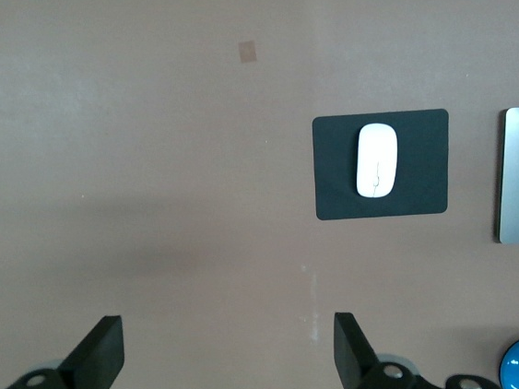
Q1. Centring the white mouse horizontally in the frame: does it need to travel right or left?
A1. left

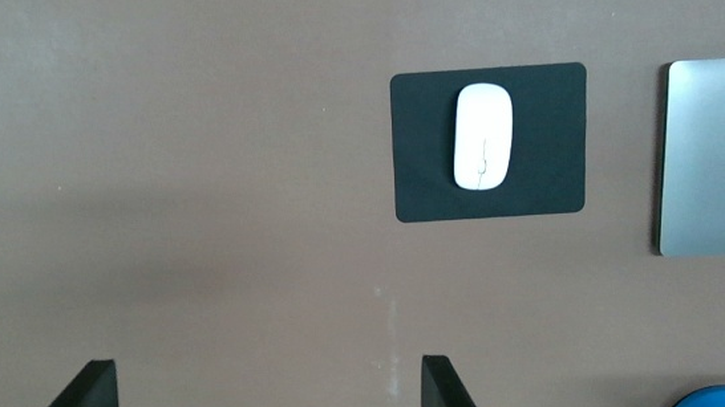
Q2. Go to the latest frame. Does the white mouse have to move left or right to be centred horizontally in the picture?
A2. left

